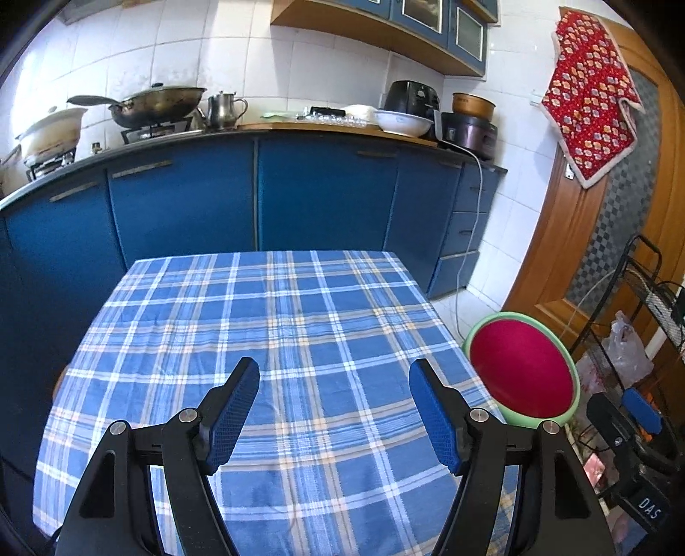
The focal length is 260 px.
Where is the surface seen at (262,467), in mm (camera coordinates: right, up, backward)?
(-66, -155, -190)

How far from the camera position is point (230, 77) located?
72.8cm

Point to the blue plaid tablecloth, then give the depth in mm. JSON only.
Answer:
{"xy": [274, 325], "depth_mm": 344}

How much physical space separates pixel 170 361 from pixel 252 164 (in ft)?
1.640

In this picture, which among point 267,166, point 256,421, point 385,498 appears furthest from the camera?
point 267,166

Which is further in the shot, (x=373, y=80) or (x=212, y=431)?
(x=373, y=80)

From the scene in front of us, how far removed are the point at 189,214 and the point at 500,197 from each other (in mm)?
1424

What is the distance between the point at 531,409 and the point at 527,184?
3.737ft

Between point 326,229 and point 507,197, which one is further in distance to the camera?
point 507,197

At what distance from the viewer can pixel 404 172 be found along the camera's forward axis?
0.814m

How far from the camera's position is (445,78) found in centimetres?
113.3

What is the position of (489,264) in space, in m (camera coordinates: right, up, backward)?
(0.882, 0.162, -1.347)

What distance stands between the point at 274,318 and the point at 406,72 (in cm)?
148.7

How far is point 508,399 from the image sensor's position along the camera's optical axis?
0.487m

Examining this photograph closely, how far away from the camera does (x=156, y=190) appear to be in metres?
0.475

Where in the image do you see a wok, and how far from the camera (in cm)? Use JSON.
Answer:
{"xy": [159, 105], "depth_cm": 45.9}

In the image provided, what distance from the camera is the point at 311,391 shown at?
0.877 feet

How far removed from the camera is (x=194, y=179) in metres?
0.515

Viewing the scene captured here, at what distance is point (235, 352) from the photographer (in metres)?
0.299
